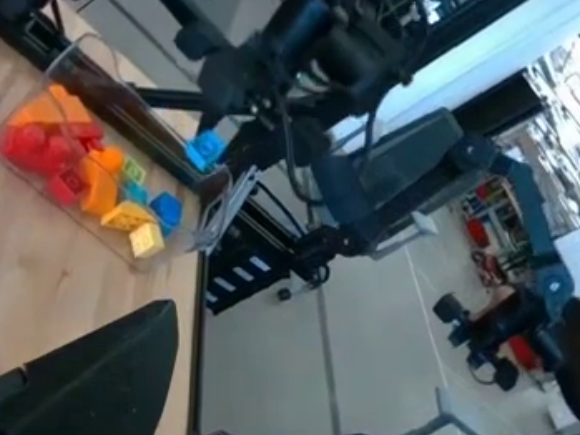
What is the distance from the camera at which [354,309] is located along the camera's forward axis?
327.9cm

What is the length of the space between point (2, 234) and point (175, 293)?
0.734 ft

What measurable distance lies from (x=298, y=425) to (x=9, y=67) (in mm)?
1927

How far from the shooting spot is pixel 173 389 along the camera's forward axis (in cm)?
60.6

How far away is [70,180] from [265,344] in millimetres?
1840

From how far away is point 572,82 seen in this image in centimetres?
456.1

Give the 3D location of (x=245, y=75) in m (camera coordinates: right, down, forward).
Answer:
(-0.040, -0.131, 0.502)

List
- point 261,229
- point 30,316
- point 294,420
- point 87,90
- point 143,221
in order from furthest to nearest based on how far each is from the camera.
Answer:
point 294,420 > point 261,229 > point 87,90 > point 143,221 > point 30,316

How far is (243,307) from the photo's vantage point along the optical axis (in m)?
2.351

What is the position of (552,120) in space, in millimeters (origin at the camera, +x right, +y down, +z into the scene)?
(2342, -866, 4644)

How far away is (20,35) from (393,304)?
3.478 m

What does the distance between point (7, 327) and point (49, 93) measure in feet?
0.871

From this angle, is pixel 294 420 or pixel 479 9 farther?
pixel 294 420

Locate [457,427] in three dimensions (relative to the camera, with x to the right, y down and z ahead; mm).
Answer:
(500, 625, 1556)

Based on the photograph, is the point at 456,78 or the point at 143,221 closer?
the point at 143,221

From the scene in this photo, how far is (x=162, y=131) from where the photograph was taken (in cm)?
79.4

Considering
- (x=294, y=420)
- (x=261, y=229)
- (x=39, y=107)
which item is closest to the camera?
(x=39, y=107)

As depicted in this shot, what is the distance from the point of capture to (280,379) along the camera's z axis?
7.523ft

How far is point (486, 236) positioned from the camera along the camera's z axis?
16.126 ft

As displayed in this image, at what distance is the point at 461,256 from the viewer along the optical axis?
16.675 ft

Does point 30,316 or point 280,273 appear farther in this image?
point 280,273

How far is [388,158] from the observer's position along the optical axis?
2.870m

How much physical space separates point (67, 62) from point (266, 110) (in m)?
0.323
